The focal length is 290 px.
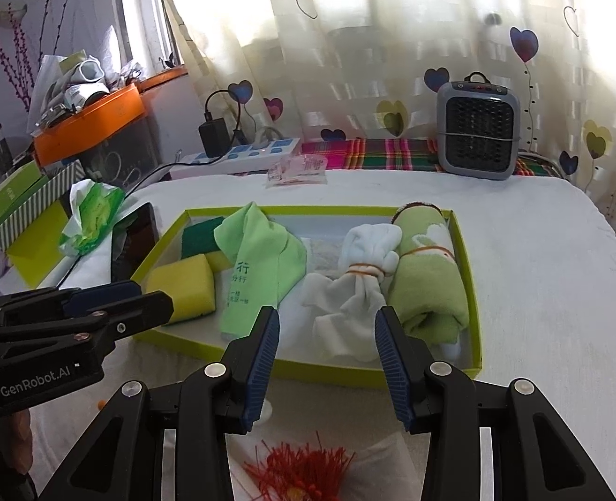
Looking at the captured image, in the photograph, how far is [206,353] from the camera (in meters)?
0.178

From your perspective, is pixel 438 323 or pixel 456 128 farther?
pixel 456 128

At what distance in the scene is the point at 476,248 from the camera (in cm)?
23.7

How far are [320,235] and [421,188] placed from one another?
0.156 m

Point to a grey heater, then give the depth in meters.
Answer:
(477,124), 0.297 meters

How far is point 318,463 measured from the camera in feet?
0.412

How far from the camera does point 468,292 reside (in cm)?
16.8

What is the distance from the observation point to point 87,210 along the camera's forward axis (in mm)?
372

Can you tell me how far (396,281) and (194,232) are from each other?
0.645ft

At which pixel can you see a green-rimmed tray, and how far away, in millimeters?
[473, 302], 157 millimeters

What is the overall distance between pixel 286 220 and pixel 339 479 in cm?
22.2

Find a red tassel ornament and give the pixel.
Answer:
[298,476]

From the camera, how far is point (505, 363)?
150 millimetres

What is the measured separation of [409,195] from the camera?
0.323 metres

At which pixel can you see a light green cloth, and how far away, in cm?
(256, 265), 21.8 cm

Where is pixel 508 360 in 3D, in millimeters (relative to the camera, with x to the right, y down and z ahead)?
(135, 77, 151)

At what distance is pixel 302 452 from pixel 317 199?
270 millimetres

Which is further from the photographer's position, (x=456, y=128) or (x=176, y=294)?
(x=456, y=128)

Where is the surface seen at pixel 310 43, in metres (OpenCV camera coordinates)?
(-0.001, -0.332, 0.378)

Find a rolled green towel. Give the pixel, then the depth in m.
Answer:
(427, 274), 0.167 m

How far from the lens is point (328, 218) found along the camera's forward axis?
0.865 ft
